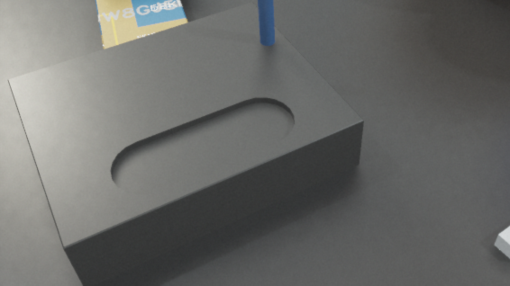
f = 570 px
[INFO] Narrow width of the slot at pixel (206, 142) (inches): 1.3 inches
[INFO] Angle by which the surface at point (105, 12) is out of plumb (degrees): 90°
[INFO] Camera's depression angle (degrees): 47°
